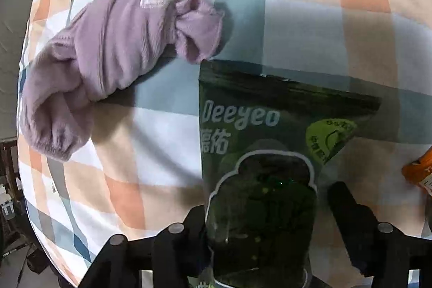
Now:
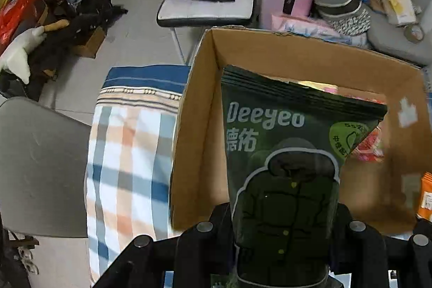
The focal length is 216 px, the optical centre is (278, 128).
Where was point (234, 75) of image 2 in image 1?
moved
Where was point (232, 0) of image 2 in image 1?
out of view
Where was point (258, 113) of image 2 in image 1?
moved
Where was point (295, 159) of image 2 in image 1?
moved
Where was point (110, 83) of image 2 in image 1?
out of view
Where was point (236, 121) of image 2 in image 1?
moved
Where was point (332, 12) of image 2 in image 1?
out of view
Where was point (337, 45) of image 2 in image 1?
out of view
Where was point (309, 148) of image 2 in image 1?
moved
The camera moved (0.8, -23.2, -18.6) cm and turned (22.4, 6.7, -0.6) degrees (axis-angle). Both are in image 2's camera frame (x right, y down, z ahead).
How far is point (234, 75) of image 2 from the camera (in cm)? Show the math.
Match in image 1: it moved, so can't triangulate
Depth by eye ~ 7.9 cm
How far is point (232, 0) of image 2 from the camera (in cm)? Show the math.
Match in image 1: out of view, so can't triangulate
Depth by eye ~ 77.9 cm
